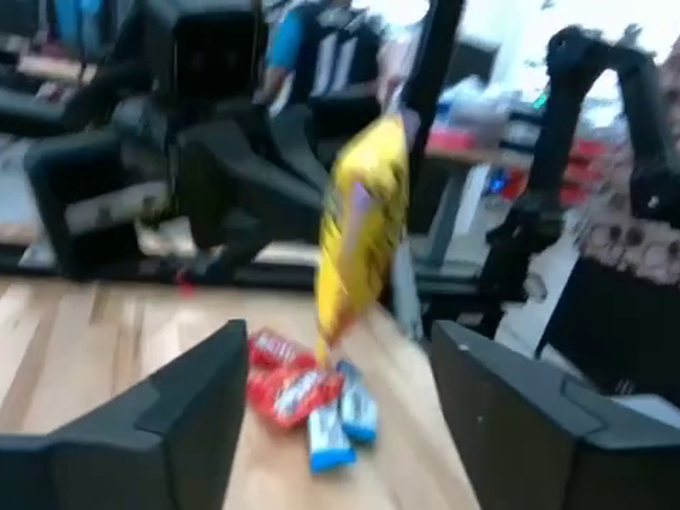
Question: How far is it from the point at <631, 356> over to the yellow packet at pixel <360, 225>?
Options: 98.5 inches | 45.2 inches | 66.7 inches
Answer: 98.5 inches

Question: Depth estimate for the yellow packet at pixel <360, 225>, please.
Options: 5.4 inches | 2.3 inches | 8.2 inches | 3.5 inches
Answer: 5.4 inches

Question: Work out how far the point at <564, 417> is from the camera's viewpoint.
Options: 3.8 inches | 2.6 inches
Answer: 2.6 inches

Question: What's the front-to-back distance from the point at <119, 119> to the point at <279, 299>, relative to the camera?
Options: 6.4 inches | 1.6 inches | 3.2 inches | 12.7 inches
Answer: 12.7 inches

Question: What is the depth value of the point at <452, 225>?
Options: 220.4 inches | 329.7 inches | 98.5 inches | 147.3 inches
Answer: 98.5 inches

